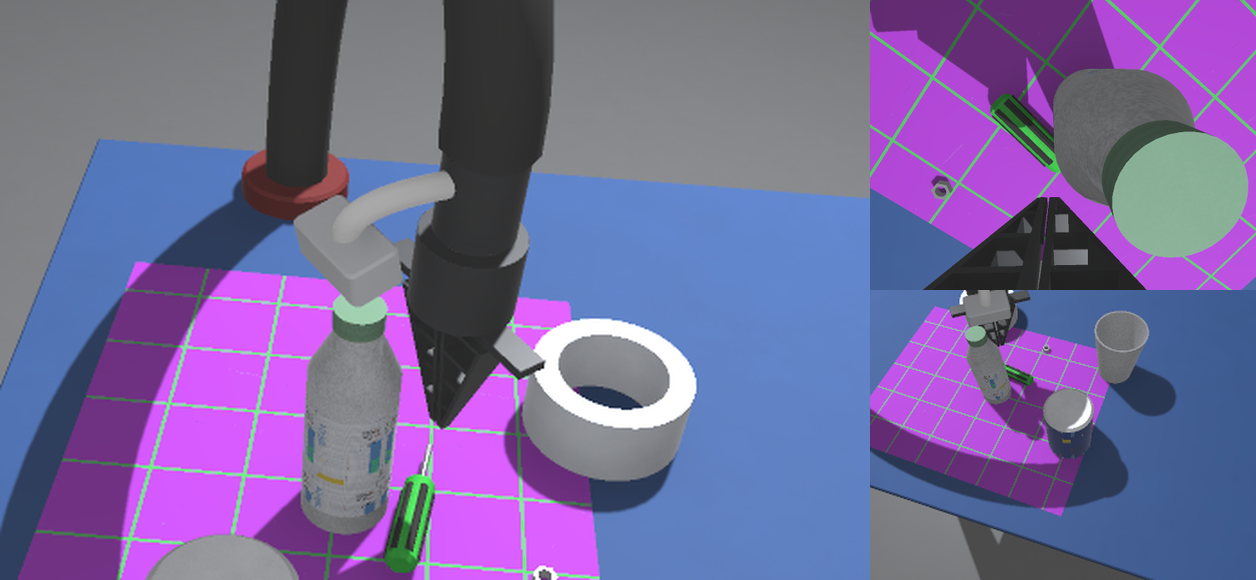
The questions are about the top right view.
<question>depth of the bottle located at (1151, 164)
In cm, please. Tell me briefly.</question>
<answer>Its depth is about 5.7 centimetres.</answer>
<question>How far does the camera sit from the screwdriver located at (1025, 129)? In cm, please. Tell me briefly.</question>
<answer>I'd estimate 19.1 centimetres.</answer>
<question>Is the nut located at (940, 194) less than 10 centimetres out from the lens?</question>
<answer>no</answer>
